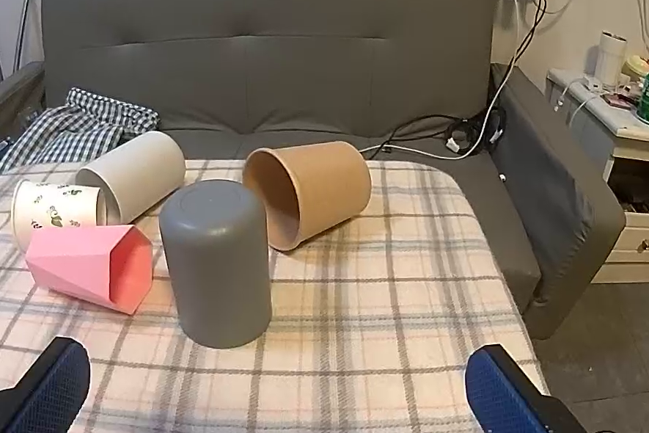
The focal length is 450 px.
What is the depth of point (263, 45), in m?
0.994
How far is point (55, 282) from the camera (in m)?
0.327
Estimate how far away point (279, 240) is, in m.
0.404
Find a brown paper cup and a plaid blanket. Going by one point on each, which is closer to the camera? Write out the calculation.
Brown paper cup: at (310, 188), depth ≈ 35.7 cm
Plaid blanket: at (335, 423), depth ≈ 25.6 cm
Compare the depths: 25.6 < 35.7
Closer to the camera: plaid blanket
